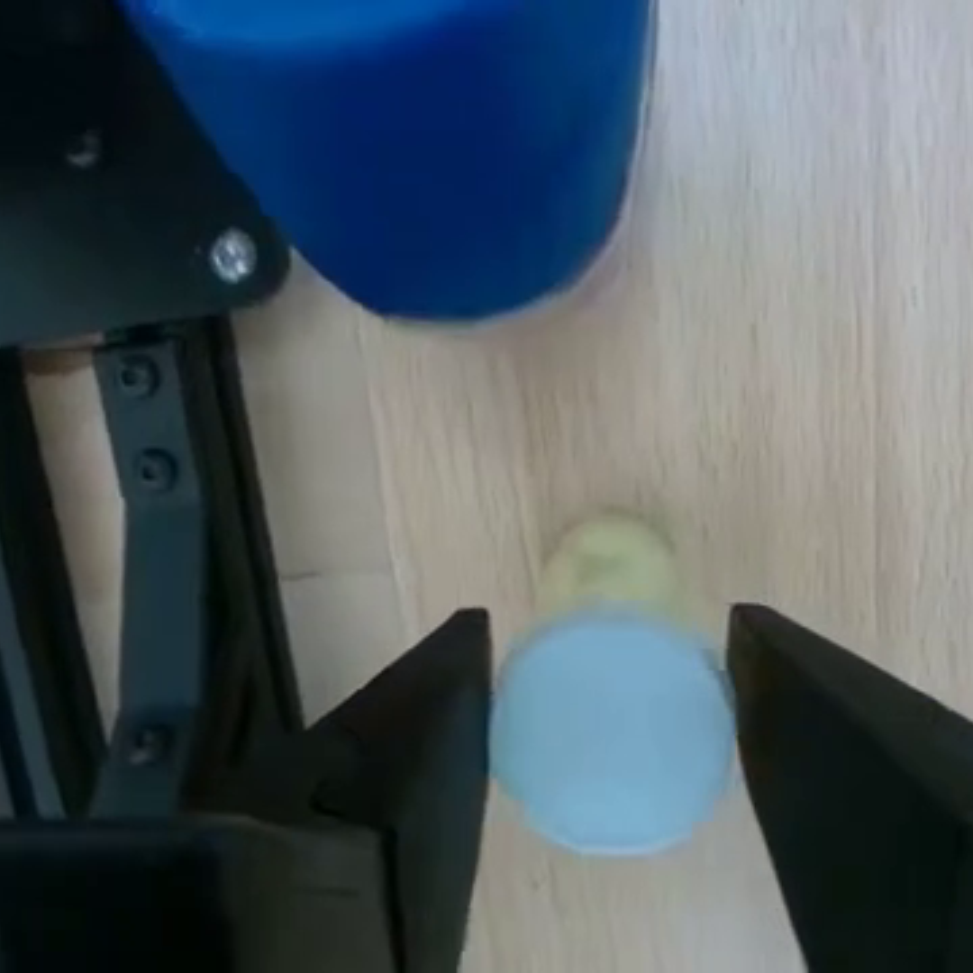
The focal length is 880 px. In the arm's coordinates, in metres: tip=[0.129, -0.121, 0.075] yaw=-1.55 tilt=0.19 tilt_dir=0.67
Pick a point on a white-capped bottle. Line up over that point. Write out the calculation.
White-capped bottle: at (606, 728)
Where the gripper would land: (609, 647)
Offset right in the picture ≈ 0.000 m
Offset up in the picture ≈ -0.003 m
Picture right, in the arm's axes = (cos(yaw), sin(yaw)) = (cos(-1.55), sin(-1.55)) = (0.021, -1.000)
Picture up, in the arm's axes = (-sin(yaw), cos(yaw)) = (1.000, 0.021)
Move = offset right × picture right + offset up × picture up = 0.000 × (0.021, -1.000) + (-0.003) × (1.000, 0.021) = (-0.003, 0.000) m
Goal = tip + move = (0.129, -0.121) + (-0.003, 0.000) = (0.126, -0.121) m
Length of the move = √((-0.003)² + 0.000²) = 0.003 m
Lined up before moving (within 0.02 m)? 0.003 < 0.02, so yes
